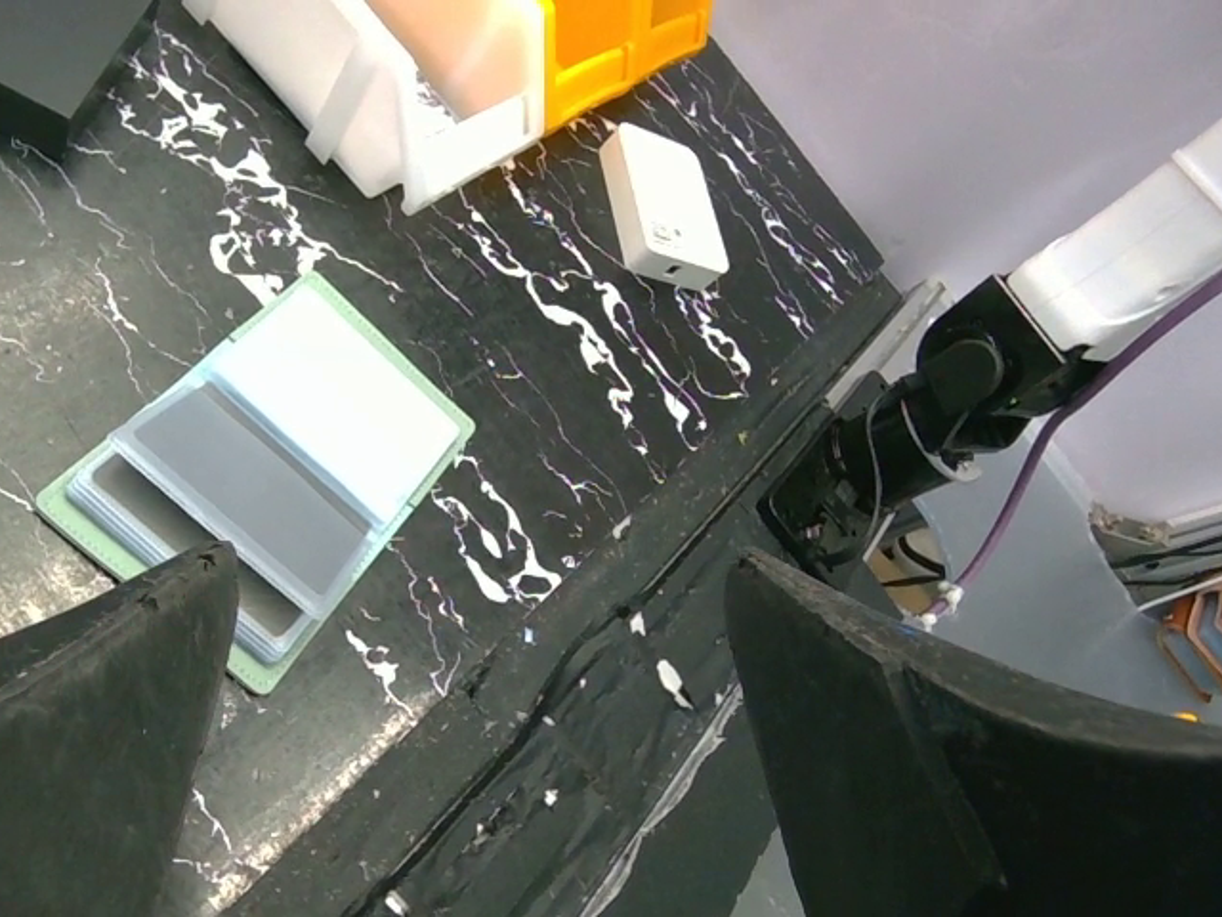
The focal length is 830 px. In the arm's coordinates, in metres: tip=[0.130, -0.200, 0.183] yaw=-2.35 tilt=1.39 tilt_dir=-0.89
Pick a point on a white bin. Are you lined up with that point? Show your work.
White bin: at (323, 48)
Going straight down, the gripper lands at: (221, 723)
Offset right in the picture ≈ -0.012 m (as if seen from straight overhead; perspective puts the point's pixel right of the landing spot)
Offset up in the picture ≈ 0.281 m
Picture right, in the arm's axes = (cos(yaw), sin(yaw)) = (cos(-2.35), sin(-2.35)) = (-0.703, -0.711)
Picture up, in the arm's axes = (-sin(yaw), cos(yaw)) = (0.711, -0.703)
Move = offset right * picture right + offset up * picture up = -0.012 * (-0.703, -0.711) + 0.281 * (0.711, -0.703) = (0.208, -0.189) m
New position = tip + move = (0.130, -0.200) + (0.208, -0.189) = (0.338, -0.389) m
Distance to move = sqrt(0.208^2 + (-0.189)^2) = 0.281 m
Lined up (within 0.02 m)? 0.281 >= 0.02, so no
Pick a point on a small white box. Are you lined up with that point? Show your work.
Small white box: at (671, 243)
Going straight down, the gripper lands at: (221, 723)
Offset right in the picture ≈ 0.220 m
Offset up in the picture ≈ 0.298 m
Picture right, in the arm's axes = (cos(yaw), sin(yaw)) = (cos(-2.35), sin(-2.35)) = (-0.703, -0.711)
Picture up, in the arm's axes = (-sin(yaw), cos(yaw)) = (0.711, -0.703)
Move = offset right * picture right + offset up * picture up = 0.220 * (-0.703, -0.711) + 0.298 * (0.711, -0.703) = (0.057, -0.366) m
New position = tip + move = (0.130, -0.200) + (0.057, -0.366) = (0.187, -0.566) m
Distance to move = sqrt(0.057^2 + (-0.366)^2) = 0.370 m
Lined up (within 0.02 m)? 0.370 >= 0.02, so no
